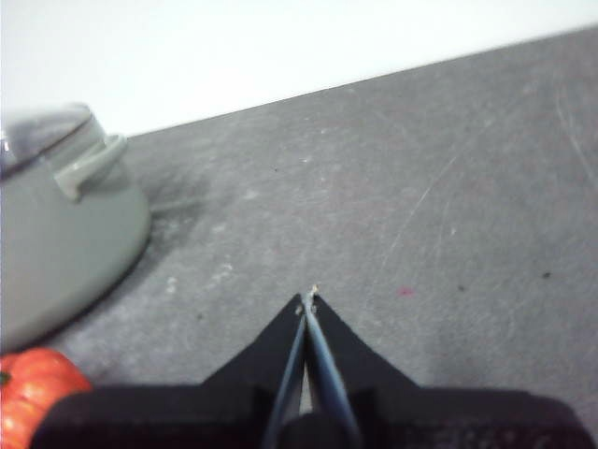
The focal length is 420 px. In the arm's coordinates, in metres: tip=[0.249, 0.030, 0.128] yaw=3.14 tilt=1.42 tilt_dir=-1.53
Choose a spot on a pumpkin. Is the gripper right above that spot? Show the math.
Pumpkin: pixel (37, 388)
Spot straight below the gripper: below the picture
Gap right in the picture: about -0.177 m
Gap up in the picture: about 0.060 m
Picture right, in the arm's axes = (cos(yaw), sin(yaw)) = (cos(3.14), sin(3.14)) = (-1.000, 0.002)
Picture up, in the arm's axes = (-sin(yaw), cos(yaw)) = (-0.002, -1.000)
Move = gap right * picture right + gap up * picture up = -0.177 * (-1.000, 0.002) + 0.060 * (-0.002, -1.000) = (0.177, -0.060) m
Goal = tip + move = (0.249, 0.030) + (0.177, -0.060) = (0.426, -0.030) m
Distance to move = sqrt(0.177^2 + (-0.060)^2) = 0.187 m
Lined up (within 0.02 m)? 0.187 >= 0.02, so no
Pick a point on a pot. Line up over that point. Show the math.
Pot: pixel (65, 243)
Spot straight below the gripper: below the picture
Gap right in the picture: about -0.206 m
Gap up in the picture: about 0.180 m
Picture right, in the arm's axes = (cos(yaw), sin(yaw)) = (cos(3.14), sin(3.14)) = (-1.000, 0.002)
Picture up, in the arm's axes = (-sin(yaw), cos(yaw)) = (-0.002, -1.000)
Move = gap right * picture right + gap up * picture up = -0.206 * (-1.000, 0.002) + 0.180 * (-0.002, -1.000) = (0.206, -0.180) m
Goal = tip + move = (0.249, 0.030) + (0.206, -0.180) = (0.455, -0.150) m
Distance to move = sqrt(0.206^2 + (-0.180)^2) = 0.274 m
Lined up before moving (within 0.02 m)? 0.274 >= 0.02, so no
